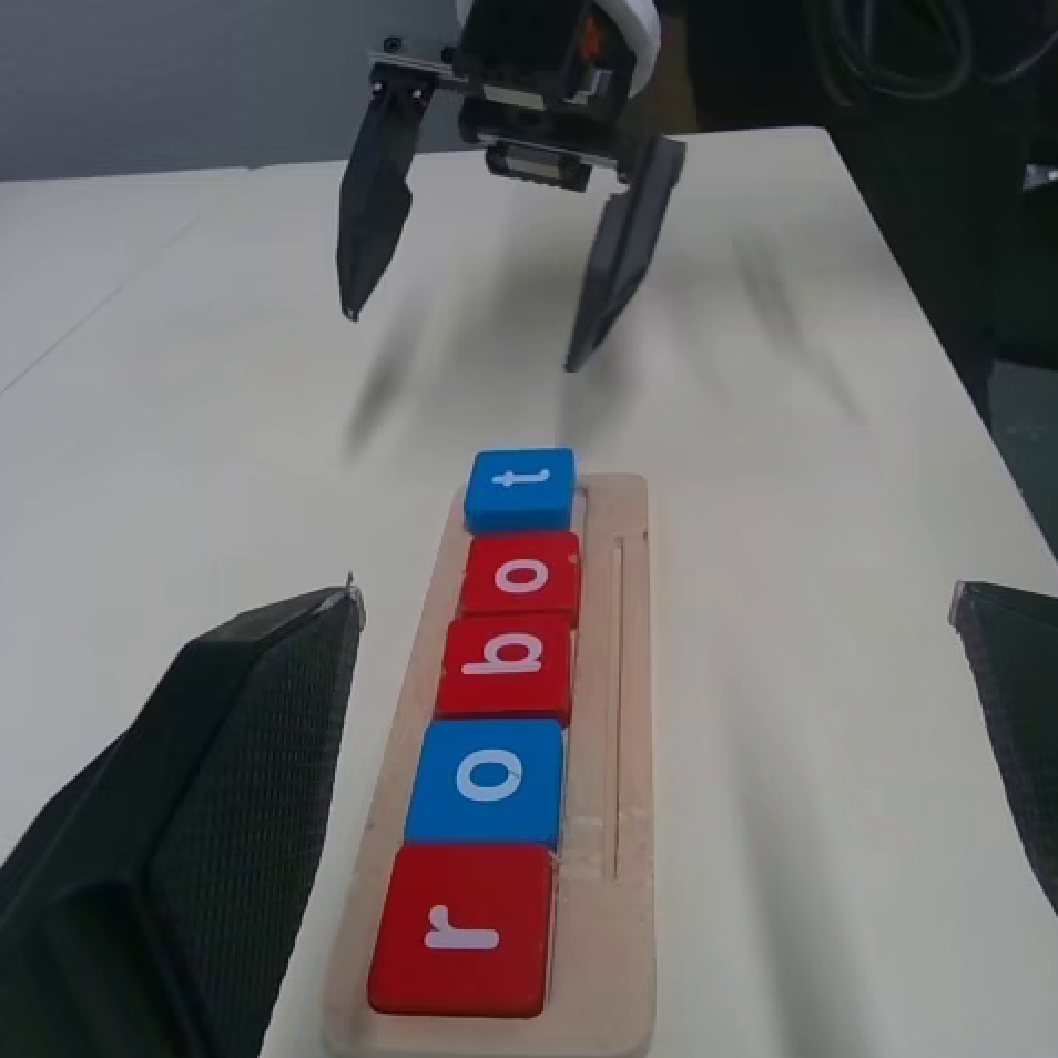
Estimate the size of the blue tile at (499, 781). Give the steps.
Real size ≈ 3.1 cm
Edge pixels: (415, 777), (559, 784)
Apparent size = sqrt((559 - 415)^2 + (784 - 777)^2) = 144 px
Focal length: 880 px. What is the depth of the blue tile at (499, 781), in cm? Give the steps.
Distance from the camera = focal length * real size / apparent size = 880 * 3.1 / 144 = 18.9 cm
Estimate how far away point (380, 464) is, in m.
0.301
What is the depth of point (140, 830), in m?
0.060
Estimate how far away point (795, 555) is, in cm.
24.9
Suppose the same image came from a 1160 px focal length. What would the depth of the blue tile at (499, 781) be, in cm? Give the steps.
Distance from the camera = focal length * real size / apparent size = 1160 * 3.1 / 144 = 25.0 cm
